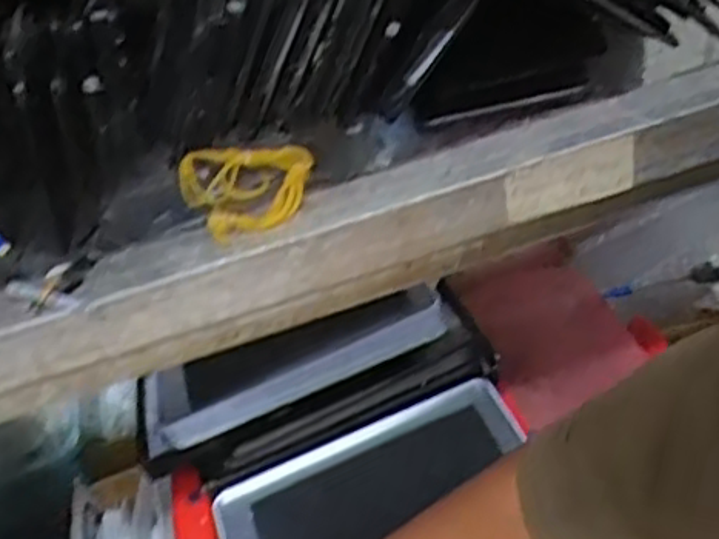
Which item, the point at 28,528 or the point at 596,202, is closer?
the point at 596,202

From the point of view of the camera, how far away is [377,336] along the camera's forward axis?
20.75 inches

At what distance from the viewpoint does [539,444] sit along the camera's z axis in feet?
1.017

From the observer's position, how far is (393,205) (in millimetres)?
309

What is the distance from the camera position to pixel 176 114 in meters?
0.345

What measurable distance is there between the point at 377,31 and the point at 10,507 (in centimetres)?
58.4

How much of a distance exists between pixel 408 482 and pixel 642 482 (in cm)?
25.9

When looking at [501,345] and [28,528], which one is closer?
[501,345]

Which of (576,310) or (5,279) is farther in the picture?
(576,310)

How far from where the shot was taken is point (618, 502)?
0.275 meters

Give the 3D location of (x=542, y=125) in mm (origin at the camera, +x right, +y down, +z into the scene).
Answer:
(68, -53, 323)

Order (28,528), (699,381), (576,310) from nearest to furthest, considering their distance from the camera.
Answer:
(699,381), (576,310), (28,528)

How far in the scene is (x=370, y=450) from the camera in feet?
1.723

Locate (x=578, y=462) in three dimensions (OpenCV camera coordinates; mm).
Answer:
(73, 65, 290)

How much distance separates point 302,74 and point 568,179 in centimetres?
11.2

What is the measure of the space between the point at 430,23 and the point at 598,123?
0.235ft

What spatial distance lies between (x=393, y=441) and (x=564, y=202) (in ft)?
0.817

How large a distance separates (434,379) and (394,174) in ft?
0.812

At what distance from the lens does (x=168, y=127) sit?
35.0cm

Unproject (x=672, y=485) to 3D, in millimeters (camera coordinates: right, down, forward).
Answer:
(93, 64, 257)

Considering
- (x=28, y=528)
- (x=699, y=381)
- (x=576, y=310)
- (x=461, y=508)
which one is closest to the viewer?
(x=699, y=381)

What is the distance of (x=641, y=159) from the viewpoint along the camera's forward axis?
0.316 meters

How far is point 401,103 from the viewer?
34.2 cm
